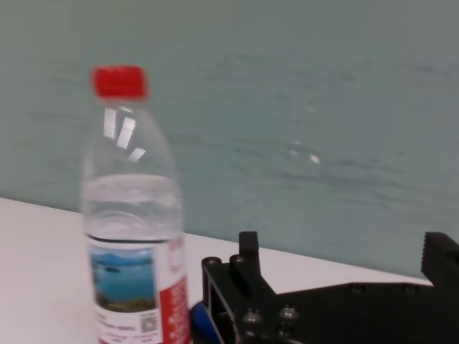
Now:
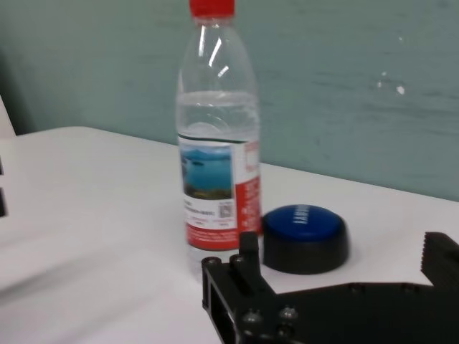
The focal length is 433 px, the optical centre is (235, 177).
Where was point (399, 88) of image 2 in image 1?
[313, 157]
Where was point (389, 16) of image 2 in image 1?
[299, 88]
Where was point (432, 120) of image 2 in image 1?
[348, 187]
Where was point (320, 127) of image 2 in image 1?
[239, 196]
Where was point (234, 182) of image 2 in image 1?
[158, 288]
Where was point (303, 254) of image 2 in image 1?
out of view
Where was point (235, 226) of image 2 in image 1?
[161, 341]
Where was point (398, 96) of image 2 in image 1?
[314, 165]
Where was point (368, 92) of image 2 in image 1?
[284, 160]
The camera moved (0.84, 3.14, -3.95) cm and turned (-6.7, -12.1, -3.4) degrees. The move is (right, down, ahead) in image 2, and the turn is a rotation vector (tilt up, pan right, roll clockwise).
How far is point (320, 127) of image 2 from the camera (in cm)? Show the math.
Same point in image 1: (239, 196)
Lens distortion: small
With the camera's turn undone = (239, 196) rotated by (6.7, 12.1, 3.4) degrees = (333, 148)
Disparity in y = 148 - 127 = 21 px
Pixels from centre = 148 - 177 = -29 px
Depth = (focal length * move down - pixels from centre * move ahead) / disparity = (433 * 3.14 - (-29) * (-3.95)) / 21 = (1359.62 - 114.55) / 21 = 1245.07 / 21 = 59.3 cm
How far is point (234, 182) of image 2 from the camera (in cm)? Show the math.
Same point in image 1: (158, 288)
Lens distortion: small
With the camera's turn undone = (158, 288) rotated by (6.7, 12.1, 3.4) degrees = (246, 232)
Disparity in y = 232 - 182 = 50 px
Pixels from centre = 232 - 177 = 55 px
Depth = (focal length * move down - pixels from centre * move ahead) / disparity = (433 * 3.14 - 55 * (-3.95)) / 50 = (1359.62 - (-217.25)) / 50 = 1576.87 / 50 = 31.5 cm
